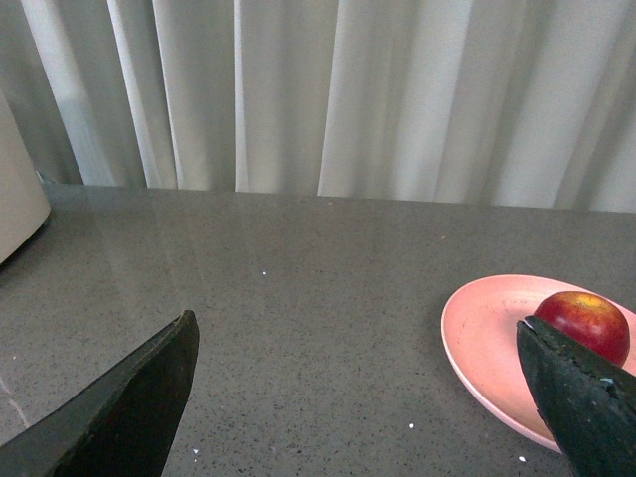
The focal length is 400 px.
Based on this wrist cam shot, is the plate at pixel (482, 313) left of where the TCP is now? Return a boolean. False
